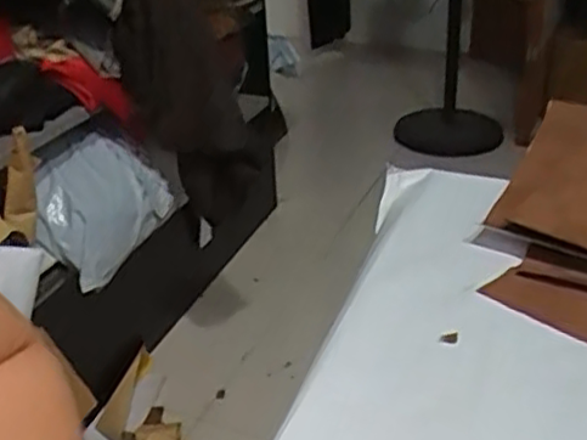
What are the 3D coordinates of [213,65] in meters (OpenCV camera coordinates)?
(-0.118, -0.229, 1.173)

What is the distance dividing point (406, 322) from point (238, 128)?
0.535 meters

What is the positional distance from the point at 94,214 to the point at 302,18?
3.076ft

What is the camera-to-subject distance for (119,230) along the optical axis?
121.8cm

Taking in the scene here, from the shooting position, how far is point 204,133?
122.9 centimetres

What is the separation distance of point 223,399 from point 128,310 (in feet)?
0.850

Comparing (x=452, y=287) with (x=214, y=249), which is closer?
(x=452, y=287)

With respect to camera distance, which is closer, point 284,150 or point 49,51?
point 49,51

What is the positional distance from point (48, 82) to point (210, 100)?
23.6 centimetres

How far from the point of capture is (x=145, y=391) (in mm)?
1433

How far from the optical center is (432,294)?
2.351 ft

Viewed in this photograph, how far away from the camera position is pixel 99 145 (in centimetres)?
125.6

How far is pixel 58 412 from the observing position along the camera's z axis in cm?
36.1

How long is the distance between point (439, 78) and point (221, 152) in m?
0.418

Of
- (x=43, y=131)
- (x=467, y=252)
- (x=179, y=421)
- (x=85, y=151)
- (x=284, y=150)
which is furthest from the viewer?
(x=284, y=150)

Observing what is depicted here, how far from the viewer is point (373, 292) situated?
844 mm

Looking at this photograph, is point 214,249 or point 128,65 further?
point 214,249

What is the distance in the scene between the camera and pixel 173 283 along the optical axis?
4.727 ft

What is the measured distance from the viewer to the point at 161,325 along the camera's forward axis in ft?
4.870

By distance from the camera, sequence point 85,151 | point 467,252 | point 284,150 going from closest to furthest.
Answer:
point 467,252 → point 85,151 → point 284,150

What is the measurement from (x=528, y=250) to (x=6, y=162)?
26.96 inches

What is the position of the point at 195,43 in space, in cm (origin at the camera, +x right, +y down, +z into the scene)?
(-14.5, -26.0, 116.8)

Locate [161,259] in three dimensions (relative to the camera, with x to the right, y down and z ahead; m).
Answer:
(-0.238, 0.071, 1.432)
